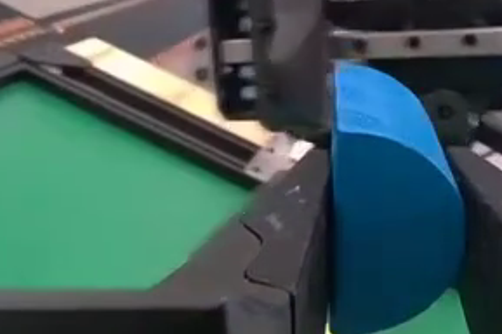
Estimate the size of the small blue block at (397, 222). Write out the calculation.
True size ≈ 4.4 cm
Edge pixels: (397, 325), (399, 84)
Apparent size = √((399 − 397)² + (325 − 84)²) = 241 px
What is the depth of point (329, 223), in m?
0.091
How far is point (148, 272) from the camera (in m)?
0.466
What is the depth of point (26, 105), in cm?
60.0
